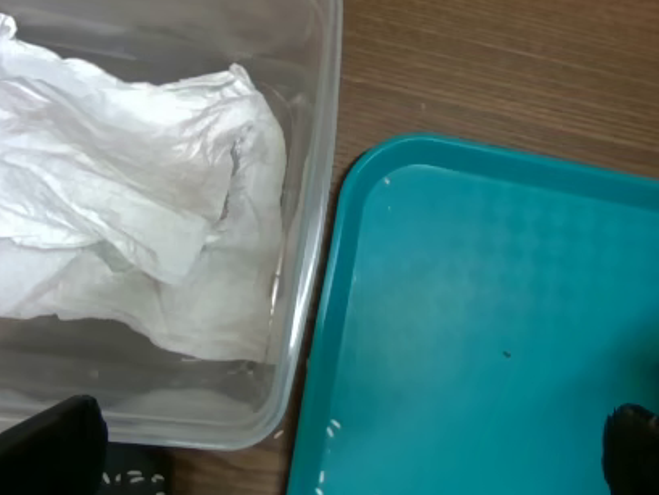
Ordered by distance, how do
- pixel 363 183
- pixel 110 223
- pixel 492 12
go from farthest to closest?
pixel 492 12 → pixel 363 183 → pixel 110 223

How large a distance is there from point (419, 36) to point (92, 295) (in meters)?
0.236

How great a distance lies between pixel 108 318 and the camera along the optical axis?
26.9cm

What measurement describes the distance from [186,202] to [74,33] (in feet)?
0.417

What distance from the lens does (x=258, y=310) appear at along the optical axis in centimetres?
27.8

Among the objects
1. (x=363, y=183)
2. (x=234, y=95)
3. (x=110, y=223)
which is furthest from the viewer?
(x=363, y=183)

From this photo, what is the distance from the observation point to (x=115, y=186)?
0.227 metres

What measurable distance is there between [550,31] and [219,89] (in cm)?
21.1

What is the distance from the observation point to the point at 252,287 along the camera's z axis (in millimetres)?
278

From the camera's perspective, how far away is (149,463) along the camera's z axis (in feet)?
0.898

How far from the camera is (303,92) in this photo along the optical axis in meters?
0.294

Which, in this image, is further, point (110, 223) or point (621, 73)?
point (621, 73)

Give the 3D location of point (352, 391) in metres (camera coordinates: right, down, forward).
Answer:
(0.013, 0.078, 0.287)

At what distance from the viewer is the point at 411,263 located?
29.8 cm

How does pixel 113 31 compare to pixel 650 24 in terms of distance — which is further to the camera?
pixel 650 24

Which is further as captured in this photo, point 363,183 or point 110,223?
point 363,183

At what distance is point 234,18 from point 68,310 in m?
0.164

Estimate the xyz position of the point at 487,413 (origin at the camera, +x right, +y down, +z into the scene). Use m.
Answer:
(0.089, 0.094, 0.291)

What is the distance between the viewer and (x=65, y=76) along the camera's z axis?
0.275 metres

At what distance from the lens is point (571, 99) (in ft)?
1.049

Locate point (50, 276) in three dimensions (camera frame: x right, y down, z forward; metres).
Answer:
(-0.137, 0.014, 0.264)

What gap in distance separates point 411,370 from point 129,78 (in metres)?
0.222

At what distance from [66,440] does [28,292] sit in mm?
207
